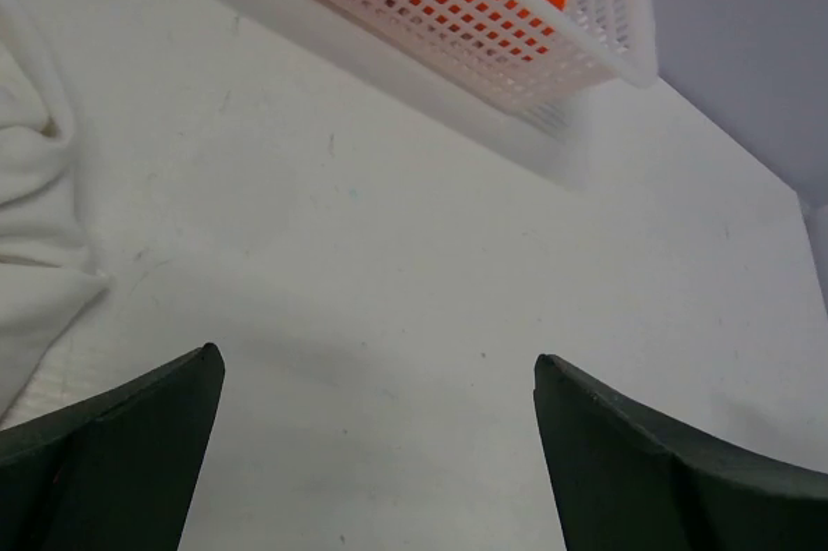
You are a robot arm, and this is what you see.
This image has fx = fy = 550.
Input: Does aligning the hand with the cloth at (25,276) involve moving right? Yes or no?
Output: No.
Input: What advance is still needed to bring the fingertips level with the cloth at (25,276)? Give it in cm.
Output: 6.0 cm.
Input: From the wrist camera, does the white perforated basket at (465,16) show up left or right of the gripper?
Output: Right.
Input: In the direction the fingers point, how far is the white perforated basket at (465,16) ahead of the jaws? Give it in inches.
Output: 11.1 in.
